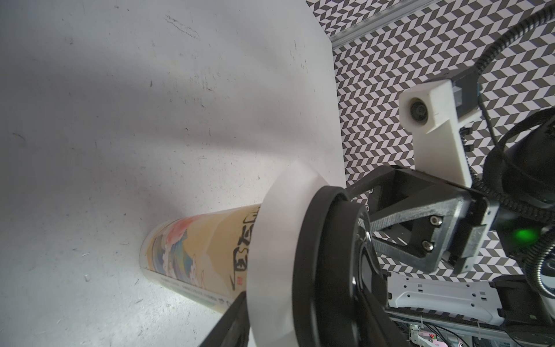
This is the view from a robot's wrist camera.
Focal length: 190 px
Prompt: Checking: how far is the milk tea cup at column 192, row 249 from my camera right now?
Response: 12.7cm.

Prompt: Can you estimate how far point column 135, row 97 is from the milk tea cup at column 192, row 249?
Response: 15.5cm.

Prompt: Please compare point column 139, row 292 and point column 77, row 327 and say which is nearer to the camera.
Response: Point column 77, row 327.

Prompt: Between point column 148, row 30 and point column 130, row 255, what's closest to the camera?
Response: Point column 130, row 255.

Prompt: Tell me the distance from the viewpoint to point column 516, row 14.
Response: 52.5cm.

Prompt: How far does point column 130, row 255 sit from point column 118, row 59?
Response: 16.5cm.

